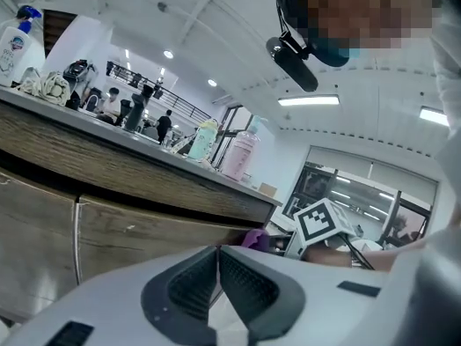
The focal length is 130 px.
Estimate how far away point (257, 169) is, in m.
4.375
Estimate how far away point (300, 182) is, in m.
3.421
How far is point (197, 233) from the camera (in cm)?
22.5
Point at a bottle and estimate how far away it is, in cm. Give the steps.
Location: (237, 159)
Opposite edges: (233, 141), (252, 151)
Size in pixels = √((252 − 233)² + (151 − 141)²) = 21 px
Real size ≈ 5.9 cm
Depth = focal length × real size / size in pixels = 130 × 5.9 / 21 = 36.5 cm
